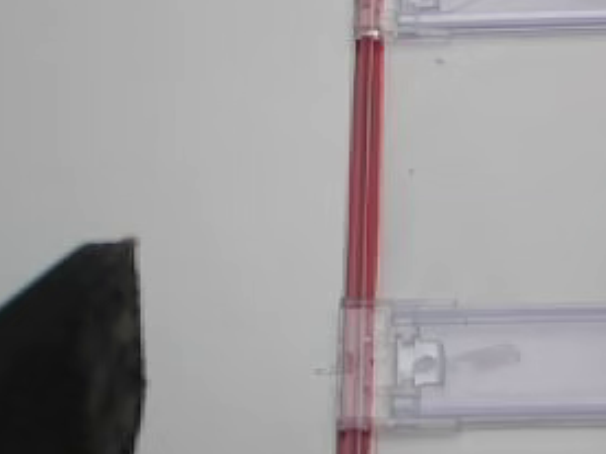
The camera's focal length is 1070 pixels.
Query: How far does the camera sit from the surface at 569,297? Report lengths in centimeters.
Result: 34.3
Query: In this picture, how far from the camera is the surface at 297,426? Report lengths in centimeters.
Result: 34.0
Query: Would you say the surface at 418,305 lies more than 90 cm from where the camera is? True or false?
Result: false
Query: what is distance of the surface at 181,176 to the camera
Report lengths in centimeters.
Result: 38.2
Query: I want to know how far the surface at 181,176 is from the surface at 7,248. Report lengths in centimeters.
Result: 6.1
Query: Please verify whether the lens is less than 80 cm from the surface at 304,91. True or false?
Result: true
